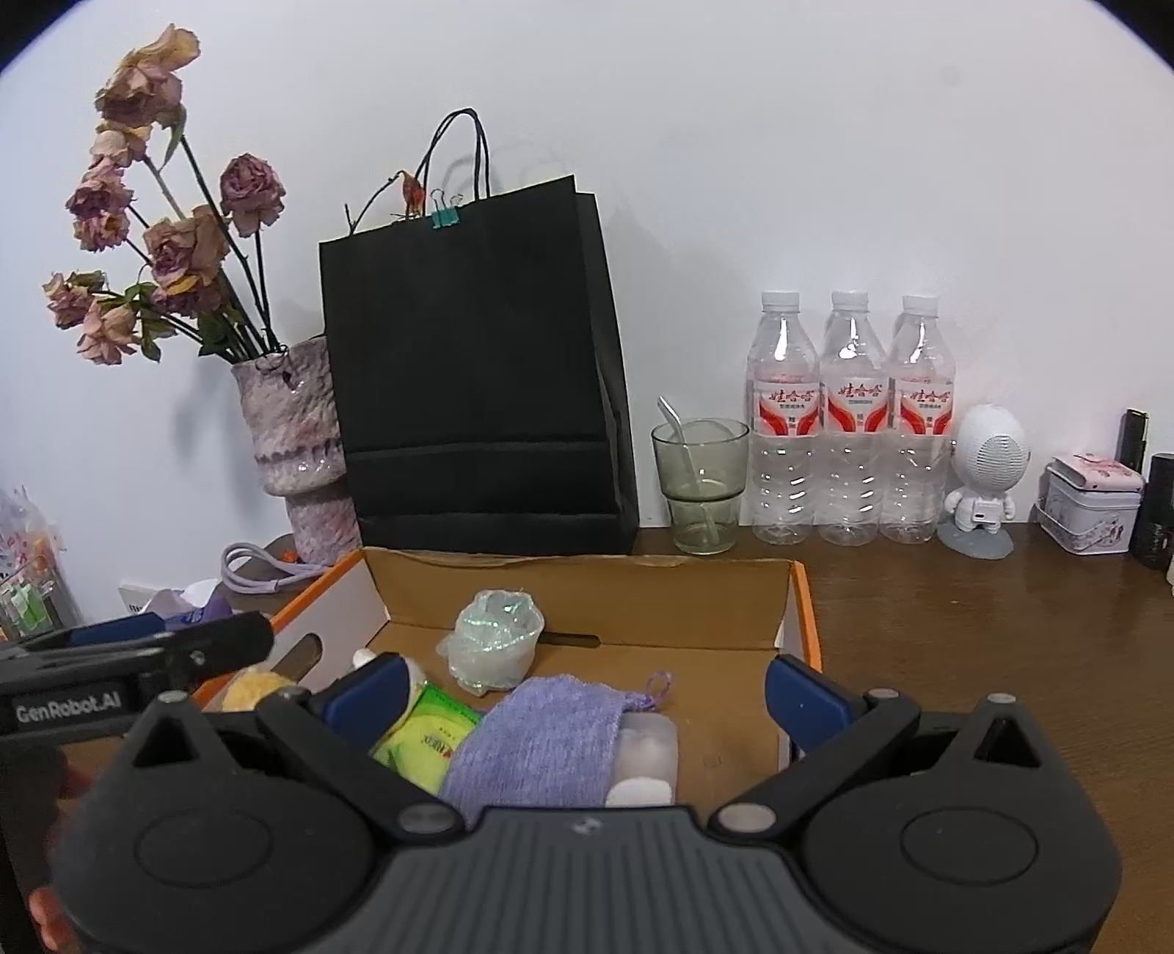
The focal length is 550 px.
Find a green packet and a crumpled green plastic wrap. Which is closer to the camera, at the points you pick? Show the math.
Green packet: at (430, 738), depth ≈ 26.4 cm
Crumpled green plastic wrap: at (495, 638), depth ≈ 32.6 cm
Depths: 26.4 < 32.6
Closer: green packet
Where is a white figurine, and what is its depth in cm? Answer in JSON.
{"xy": [984, 478], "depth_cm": 38.5}
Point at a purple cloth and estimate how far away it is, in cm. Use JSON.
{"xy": [543, 742], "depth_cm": 23.9}
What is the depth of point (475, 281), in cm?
38.1
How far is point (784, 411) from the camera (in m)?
0.418
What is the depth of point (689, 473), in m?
0.447
